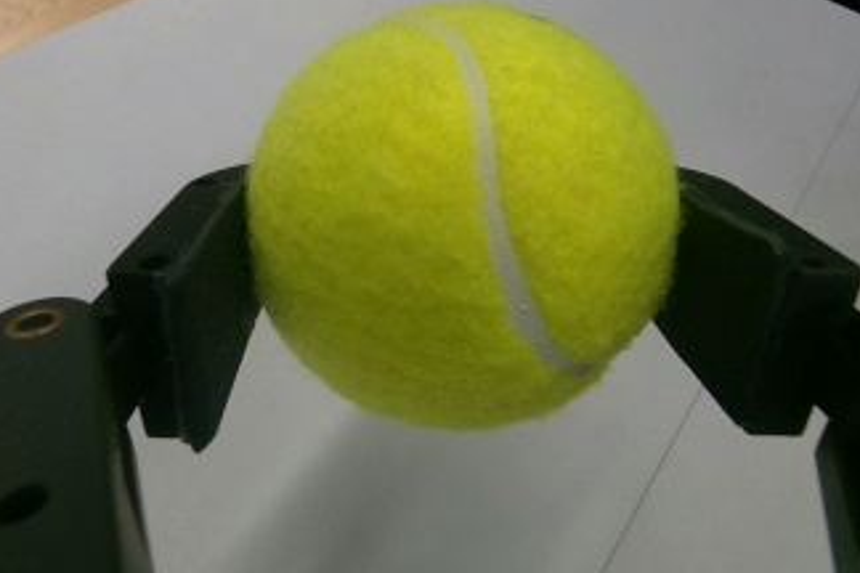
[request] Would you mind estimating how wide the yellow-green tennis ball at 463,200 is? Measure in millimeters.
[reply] 51 millimeters
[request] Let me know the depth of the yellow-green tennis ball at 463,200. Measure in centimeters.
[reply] Roughly 5.8 centimeters.
